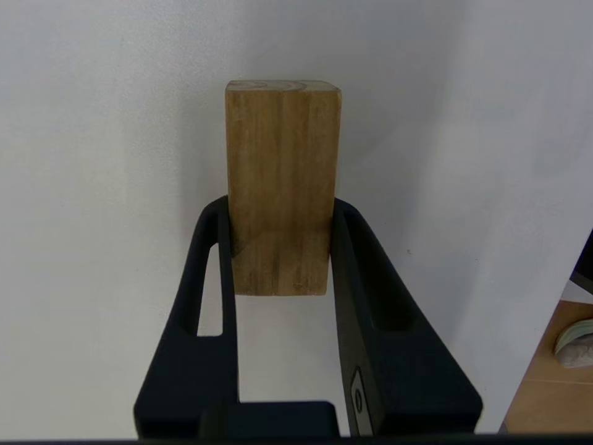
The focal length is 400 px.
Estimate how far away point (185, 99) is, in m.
0.121
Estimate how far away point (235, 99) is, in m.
0.095
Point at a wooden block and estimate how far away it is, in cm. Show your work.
Location: (281, 112)
Opposite edges: (228, 188), (334, 188)
Span in the image = 334 - 228 = 106 px
Physical span ≈ 2.8 cm
Distance = focal length * physical span / span in the image = 400 * 2.8 / 106 = 10.6 cm
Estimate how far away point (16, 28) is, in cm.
11.2
